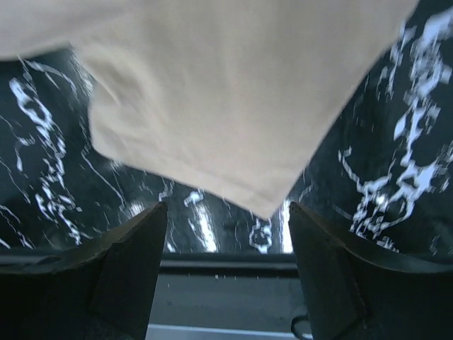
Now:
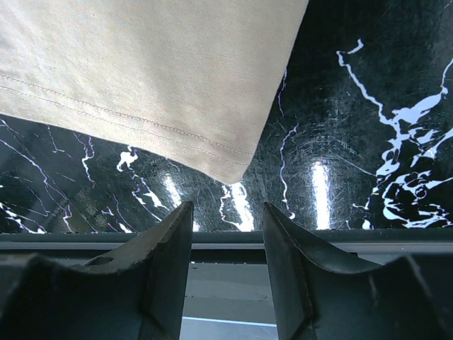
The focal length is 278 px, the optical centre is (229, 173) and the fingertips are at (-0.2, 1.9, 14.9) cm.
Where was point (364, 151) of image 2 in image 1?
[347, 204]
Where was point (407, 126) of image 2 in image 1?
[371, 191]
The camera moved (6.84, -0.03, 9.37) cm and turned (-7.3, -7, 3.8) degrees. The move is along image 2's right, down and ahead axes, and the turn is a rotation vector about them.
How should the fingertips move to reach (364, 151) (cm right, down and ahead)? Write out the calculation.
Match in image 1: (347, 204)
Lens distortion: small
Corrected for the turn = (347, 204) rotated by (7.3, 7, -3.8) degrees = (390, 160)
Parallax in x = 390 - 364 = 26 px
Pixels from centre = 390 - 229 = 161 px
Depth = (focal length * move right - pixels from centre * move ahead) / parallax = (278 * 6.84 - 161 * 9.37) / 26 = (1901.52 - 1508.57) / 26 = 392.95 / 26 = 15.1 cm
Right of the camera = (x - centre x) * depth / focal length = (364 - 229) * 15.1 / 278 = 7.3 cm
Down from the camera = (y - centre y) * depth / focal length = (151 - 173) * 15.1 / 278 = -1.2 cm
Offset = (right, down, depth) - fingertips = (7.3, -1.2, 15.1) - (-0.2, 1.9, 14.9) = (7.5, -3.1, 0.2) cm
Between the fingers? no
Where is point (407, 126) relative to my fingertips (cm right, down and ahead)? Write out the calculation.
Match in image 1: (371, 191)
Lens distortion: small, but the shift is too small to rely on once the turn is undone
Depth by eye ~ 13.3 cm
Right of the camera = (x - centre x) * depth / focal length = (407 - 229) * 13.3 / 278 = 8.5 cm
Down from the camera = (y - centre y) * depth / focal length = (126 - 173) * 13.3 / 278 = -2.2 cm
Offset = (right, down, depth) - fingertips = (8.5, -2.2, 13.3) - (-0.2, 1.9, 14.9) = (8.7, -4.1, -1.6) cm
Between the fingers? no
